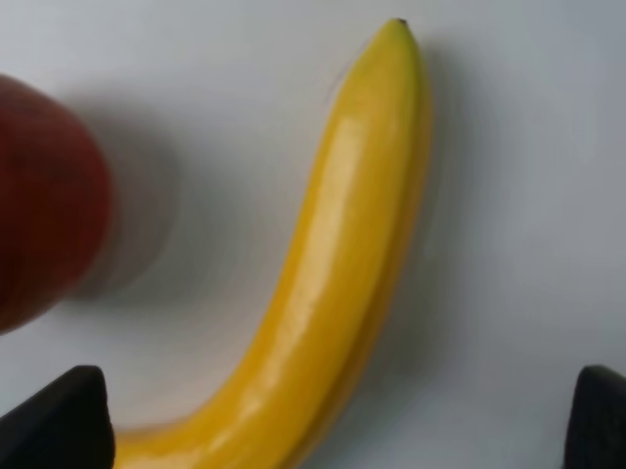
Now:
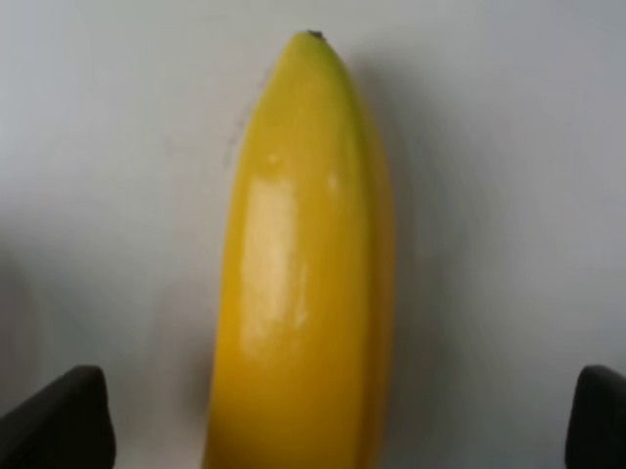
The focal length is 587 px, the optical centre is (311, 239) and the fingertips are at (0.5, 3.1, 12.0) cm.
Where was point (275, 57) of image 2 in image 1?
[371, 33]
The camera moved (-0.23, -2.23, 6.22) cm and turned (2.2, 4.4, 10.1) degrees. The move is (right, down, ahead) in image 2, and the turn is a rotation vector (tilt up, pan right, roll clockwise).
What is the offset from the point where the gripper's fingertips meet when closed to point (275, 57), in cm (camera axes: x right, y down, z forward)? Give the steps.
Same point in image 1: (371, 33)
Lens distortion: small, but there's too little parallax to triangulate reliably
Depth ≈ 13.6 cm
Right of the camera = (x − centre x) × depth ÷ focal length = (275 − 311) × 13.6 ÷ 587 = -0.8 cm
Down from the camera = (y − centre y) × depth ÷ focal length = (57 − 239) × 13.6 ÷ 587 = -4.2 cm
Offset = (right, down, depth) − fingertips = (-0.8, -4.2, 13.6) − (0.5, 3.1, 12.0) = (-1.3, -7.3, 1.6) cm
Would closing now pinch that exact spot? no
